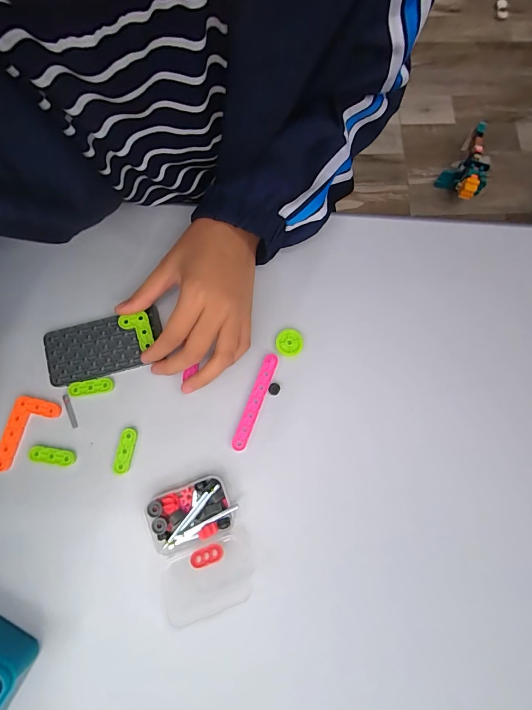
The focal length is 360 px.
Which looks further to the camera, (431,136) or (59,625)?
(431,136)

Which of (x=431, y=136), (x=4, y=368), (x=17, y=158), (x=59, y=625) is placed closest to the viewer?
(x=17, y=158)

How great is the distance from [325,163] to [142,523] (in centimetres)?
33.3

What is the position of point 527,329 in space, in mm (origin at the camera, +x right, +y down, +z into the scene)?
(276, -27, 378)

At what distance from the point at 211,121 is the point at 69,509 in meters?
0.318

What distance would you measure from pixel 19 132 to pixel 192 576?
1.002ft

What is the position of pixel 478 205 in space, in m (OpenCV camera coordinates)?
(0.695, -0.487, 1.172)

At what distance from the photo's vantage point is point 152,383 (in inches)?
12.47

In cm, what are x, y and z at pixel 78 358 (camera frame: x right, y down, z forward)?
(-16.5, 0.3, 31.6)

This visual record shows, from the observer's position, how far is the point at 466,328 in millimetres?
469

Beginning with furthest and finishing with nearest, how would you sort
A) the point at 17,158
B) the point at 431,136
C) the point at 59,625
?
1. the point at 431,136
2. the point at 59,625
3. the point at 17,158

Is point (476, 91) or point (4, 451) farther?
point (476, 91)

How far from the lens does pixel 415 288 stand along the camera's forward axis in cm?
54.7

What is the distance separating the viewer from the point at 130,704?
27.4cm

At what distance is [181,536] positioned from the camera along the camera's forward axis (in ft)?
0.923

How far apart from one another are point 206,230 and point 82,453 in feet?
0.698

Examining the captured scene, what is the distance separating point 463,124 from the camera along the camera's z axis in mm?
1139

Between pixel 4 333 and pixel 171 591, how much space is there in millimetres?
261

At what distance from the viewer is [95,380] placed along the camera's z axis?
12.24 inches

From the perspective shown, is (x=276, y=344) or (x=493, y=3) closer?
(x=276, y=344)

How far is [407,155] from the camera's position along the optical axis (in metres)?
1.117

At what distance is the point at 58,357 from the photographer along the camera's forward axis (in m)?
0.315

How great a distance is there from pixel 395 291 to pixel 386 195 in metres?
0.636
